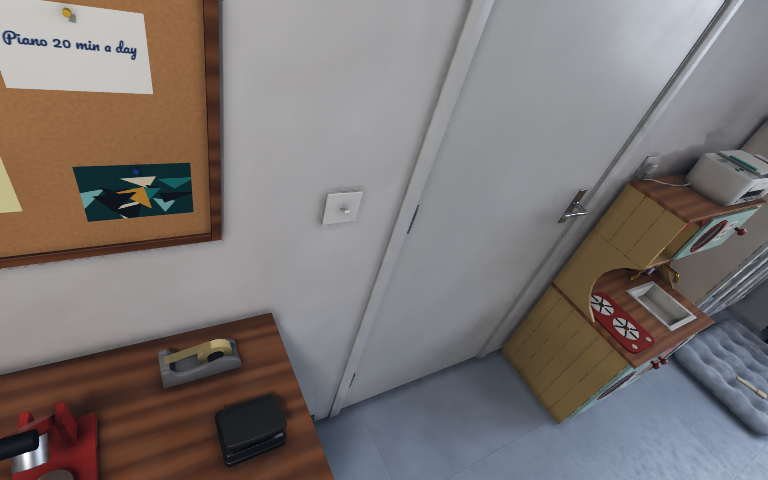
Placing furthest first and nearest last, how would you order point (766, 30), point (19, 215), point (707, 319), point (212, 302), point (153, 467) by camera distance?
point (707, 319), point (766, 30), point (212, 302), point (153, 467), point (19, 215)

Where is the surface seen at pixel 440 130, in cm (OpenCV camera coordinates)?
(12.1, -23.4, 83.6)

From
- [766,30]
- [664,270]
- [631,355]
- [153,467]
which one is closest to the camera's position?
[153,467]

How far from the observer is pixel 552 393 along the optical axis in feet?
6.180

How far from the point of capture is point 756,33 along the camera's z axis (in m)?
1.198

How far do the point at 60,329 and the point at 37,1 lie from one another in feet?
1.880

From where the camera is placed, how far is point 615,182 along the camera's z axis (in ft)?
4.703

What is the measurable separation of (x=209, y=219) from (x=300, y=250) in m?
0.229

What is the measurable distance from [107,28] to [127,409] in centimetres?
65.7

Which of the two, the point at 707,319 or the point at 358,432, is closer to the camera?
the point at 358,432

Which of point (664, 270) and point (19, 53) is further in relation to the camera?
point (664, 270)

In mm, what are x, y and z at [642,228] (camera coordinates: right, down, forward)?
(948, -42, 1437)

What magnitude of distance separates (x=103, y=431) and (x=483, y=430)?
151.3 cm

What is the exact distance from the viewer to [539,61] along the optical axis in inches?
33.79

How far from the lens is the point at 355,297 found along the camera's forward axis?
1.132m

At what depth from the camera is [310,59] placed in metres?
0.616

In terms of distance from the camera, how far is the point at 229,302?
35.38 inches

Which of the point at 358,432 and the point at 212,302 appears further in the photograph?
the point at 358,432

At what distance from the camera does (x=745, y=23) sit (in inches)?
44.57

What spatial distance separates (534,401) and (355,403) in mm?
909

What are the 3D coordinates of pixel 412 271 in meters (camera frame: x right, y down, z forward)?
(0.087, 0.096, 1.195)

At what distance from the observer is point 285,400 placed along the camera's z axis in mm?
833

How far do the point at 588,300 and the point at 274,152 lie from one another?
4.887 ft
